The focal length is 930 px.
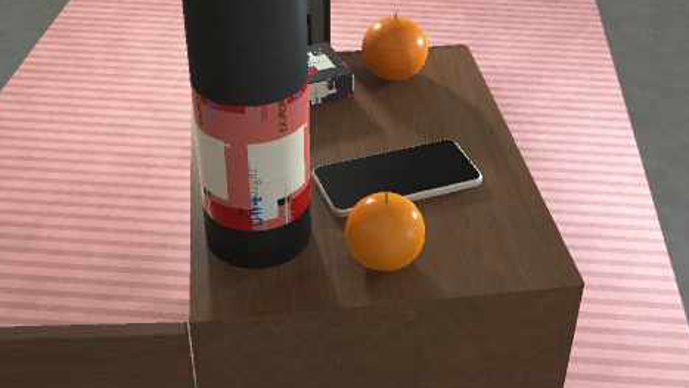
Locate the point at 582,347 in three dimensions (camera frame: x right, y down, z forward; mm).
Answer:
(295, 190, 1170)

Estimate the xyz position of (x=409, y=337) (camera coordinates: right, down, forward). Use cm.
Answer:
(5.2, 11.4, 75.4)

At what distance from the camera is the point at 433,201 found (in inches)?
32.59

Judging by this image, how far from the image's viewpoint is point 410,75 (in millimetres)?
972

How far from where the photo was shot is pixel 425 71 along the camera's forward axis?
1.005 m

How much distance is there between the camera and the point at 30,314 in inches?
47.71

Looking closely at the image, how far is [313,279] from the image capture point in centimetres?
74.9

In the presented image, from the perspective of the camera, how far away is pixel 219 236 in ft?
2.463

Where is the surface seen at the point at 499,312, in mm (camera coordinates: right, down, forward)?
(124, 94, 750)

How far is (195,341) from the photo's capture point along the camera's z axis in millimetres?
724

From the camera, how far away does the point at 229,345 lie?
732mm

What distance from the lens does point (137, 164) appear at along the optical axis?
1466 millimetres
